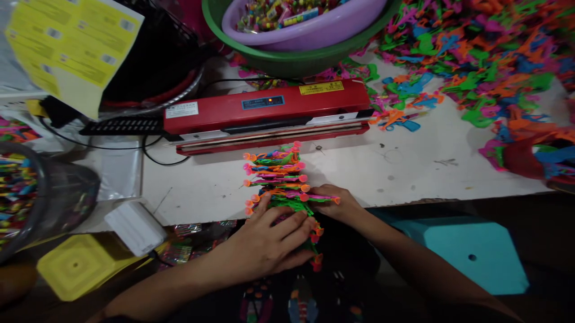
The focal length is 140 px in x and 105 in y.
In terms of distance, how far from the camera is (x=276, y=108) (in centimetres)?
29.5

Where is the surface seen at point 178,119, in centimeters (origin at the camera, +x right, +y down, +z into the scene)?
(-21.8, -11.9, 30.1)

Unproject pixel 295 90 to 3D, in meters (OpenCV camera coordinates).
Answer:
(0.029, -0.199, 0.298)

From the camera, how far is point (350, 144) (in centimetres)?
36.4

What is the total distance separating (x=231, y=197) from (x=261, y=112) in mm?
270

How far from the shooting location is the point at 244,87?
0.405m

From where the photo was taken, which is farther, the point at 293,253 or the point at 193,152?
the point at 193,152

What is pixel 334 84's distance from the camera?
0.296 m

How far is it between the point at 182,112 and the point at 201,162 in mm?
160

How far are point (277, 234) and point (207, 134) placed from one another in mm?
260

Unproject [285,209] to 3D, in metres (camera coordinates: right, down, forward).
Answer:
(0.006, 0.089, 0.200)

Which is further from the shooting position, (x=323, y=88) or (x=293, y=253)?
(x=323, y=88)

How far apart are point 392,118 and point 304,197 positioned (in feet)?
1.183

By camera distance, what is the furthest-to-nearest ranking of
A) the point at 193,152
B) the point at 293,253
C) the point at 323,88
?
the point at 193,152, the point at 323,88, the point at 293,253

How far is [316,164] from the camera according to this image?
35.8 cm

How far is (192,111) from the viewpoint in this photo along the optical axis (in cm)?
30.0

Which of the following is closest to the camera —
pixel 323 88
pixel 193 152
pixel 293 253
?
pixel 293 253

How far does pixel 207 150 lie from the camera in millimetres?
325

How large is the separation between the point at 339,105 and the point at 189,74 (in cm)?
33.3

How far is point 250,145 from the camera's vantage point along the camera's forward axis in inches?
12.65

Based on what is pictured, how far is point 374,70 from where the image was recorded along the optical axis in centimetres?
38.3

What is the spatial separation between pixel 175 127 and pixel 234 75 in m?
0.280
